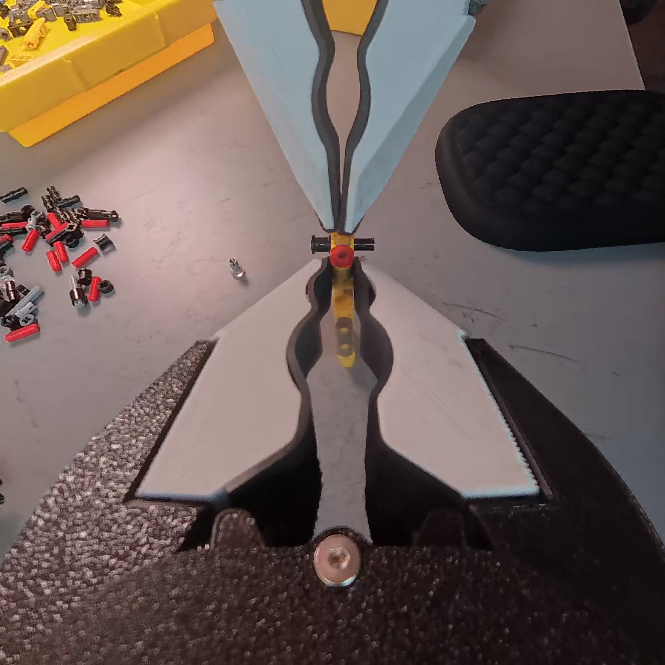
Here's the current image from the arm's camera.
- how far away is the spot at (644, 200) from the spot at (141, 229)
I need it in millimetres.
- ~307 mm
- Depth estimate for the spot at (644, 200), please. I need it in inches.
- ~8.6 in
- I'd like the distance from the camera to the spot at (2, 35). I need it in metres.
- ~0.371 m
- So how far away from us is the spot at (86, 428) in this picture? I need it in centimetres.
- ~20.8 cm
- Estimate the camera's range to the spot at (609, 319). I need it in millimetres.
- ~211 mm
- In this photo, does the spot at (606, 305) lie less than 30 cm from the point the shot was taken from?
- Yes
